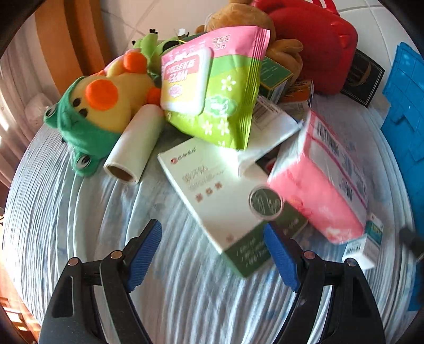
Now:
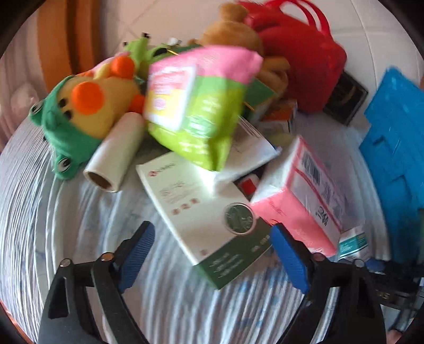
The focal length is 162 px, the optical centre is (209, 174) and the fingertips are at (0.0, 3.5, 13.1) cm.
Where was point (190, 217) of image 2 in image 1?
[214, 202]
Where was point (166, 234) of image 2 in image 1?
[189, 222]
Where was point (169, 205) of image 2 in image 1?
[192, 191]
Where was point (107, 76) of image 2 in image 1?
[119, 73]
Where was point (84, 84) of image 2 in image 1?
[97, 82]
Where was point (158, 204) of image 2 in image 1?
[180, 191]
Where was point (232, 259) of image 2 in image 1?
[259, 246]
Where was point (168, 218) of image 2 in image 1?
[191, 205]
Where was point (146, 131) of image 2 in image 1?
[165, 121]
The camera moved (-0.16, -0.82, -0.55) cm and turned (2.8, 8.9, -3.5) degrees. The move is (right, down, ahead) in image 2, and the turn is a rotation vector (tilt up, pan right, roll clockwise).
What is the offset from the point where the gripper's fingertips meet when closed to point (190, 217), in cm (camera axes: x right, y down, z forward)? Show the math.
In image 1: (214, 202)
Lens distortion: small
Corrected for the turn = (214, 202) rotated by (-2.8, -8.9, 3.5) degrees = (187, 210)
Parallax in y = 210 - 217 = -7 px, too small to triangulate
Depth by eye ≈ 14.5 cm
Right of the camera ≈ -1.7 cm
Down from the camera ≈ 4.0 cm
Offset = (right, down, depth) - fingertips = (-1.7, 4.0, 14.5) - (0.0, 3.5, 13.1) = (-1.7, 0.5, 1.4) cm
Would closing now pinch that exact spot? maybe
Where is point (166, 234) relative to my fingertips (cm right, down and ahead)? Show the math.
In image 1: (189, 222)
Lens distortion: small
Corrected for the turn = (189, 222) rotated by (-2.8, -8.9, 3.5) degrees = (159, 230)
Parallax in x = 159 - 166 = -7 px, too small to triangulate
Depth by eye ≈ 15.5 cm
Right of the camera ≈ -4.5 cm
Down from the camera ≈ 6.3 cm
Offset = (right, down, depth) - fingertips = (-4.5, 6.3, 15.5) - (0.0, 3.5, 13.1) = (-4.5, 2.8, 2.4) cm
Would closing now pinch that exact spot? no
